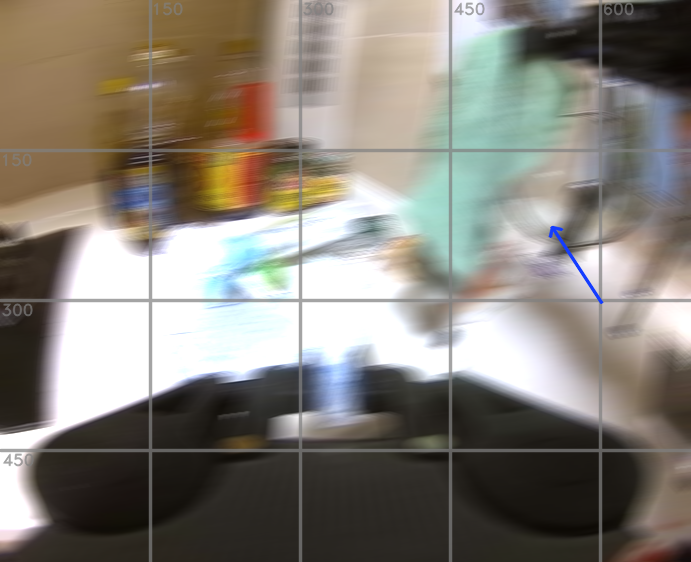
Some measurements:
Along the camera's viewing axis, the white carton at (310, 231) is 39 cm out.
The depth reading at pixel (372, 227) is 42 cm.
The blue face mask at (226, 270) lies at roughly 32 cm from the camera.
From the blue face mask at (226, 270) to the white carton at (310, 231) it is 12 cm.
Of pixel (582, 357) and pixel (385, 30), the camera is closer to pixel (582, 357).
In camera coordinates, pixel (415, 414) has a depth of 7 cm.
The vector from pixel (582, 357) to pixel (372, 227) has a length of 34 cm.
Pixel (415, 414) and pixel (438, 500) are 3 cm apart.
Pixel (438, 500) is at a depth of 4 cm.
